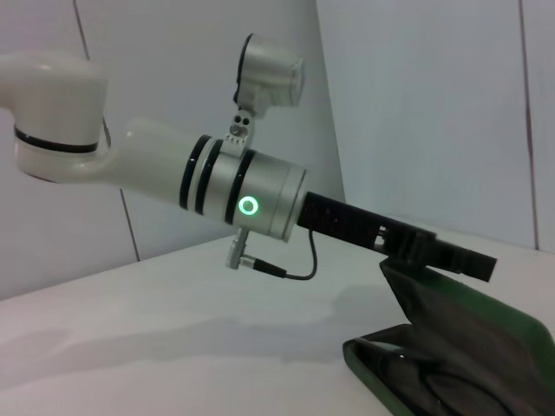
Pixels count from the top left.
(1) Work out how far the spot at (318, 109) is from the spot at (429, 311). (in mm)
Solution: 578 mm
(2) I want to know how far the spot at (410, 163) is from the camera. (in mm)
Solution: 728 mm
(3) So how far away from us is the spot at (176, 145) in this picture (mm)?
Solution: 347 mm
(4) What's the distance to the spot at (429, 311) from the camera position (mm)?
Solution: 364 mm
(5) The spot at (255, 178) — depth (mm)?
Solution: 341 mm
